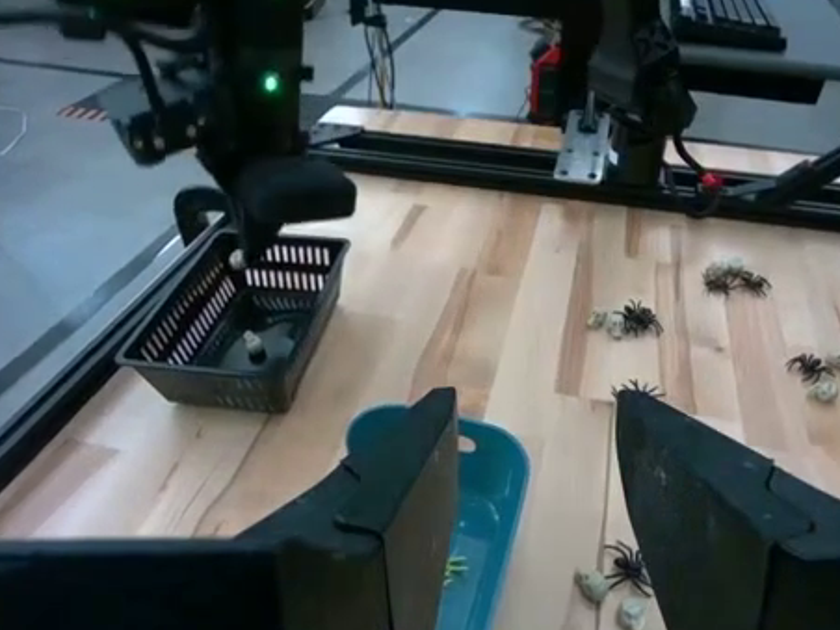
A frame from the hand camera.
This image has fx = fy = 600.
Picture-wise, is the black spider at x=803, y=363 up or down from the small dark spider at x=621, y=558?
Answer:
up
Seen in this image, does the gripper lie right or left of the small dark spider at x=621, y=558?
Answer:
left
The small dark spider at x=621, y=558 is the destination. Which way should the black spider at x=803, y=363 be pushed: left or right?
Answer:
left
Would moving the gripper ahead by 20 cm leave its fingertips short of the black spider at x=803, y=363? Write 1 for yes and 0 for no.
Answer:
1
